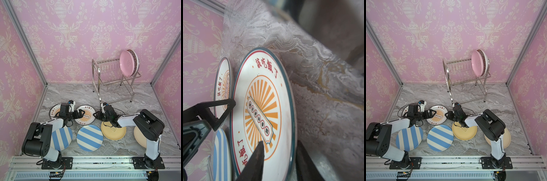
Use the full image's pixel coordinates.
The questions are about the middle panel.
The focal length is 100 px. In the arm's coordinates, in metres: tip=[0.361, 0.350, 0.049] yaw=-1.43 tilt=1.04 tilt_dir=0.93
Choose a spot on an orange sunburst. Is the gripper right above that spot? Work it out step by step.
Orange sunburst: pixel (263, 109)
Spot straight below the gripper: (288, 143)
Offset right in the picture ≈ -0.061 m
Offset up in the picture ≈ 0.031 m
Picture right, in the arm's axes = (cos(yaw), sin(yaw)) = (cos(-1.43), sin(-1.43)) = (0.140, -0.990)
Picture up, in the arm's axes = (-sin(yaw), cos(yaw)) = (0.990, 0.140)
Move = offset right × picture right + offset up × picture up = -0.061 × (0.140, -0.990) + 0.031 × (0.990, 0.140) = (0.022, 0.065) m
Goal = tip + move = (0.361, 0.350) + (0.022, 0.065) = (0.383, 0.415) m
Distance to move = √(0.022² + 0.065²) = 0.069 m
Lined up (within 0.02 m)? 0.069 ≥ 0.02, so no
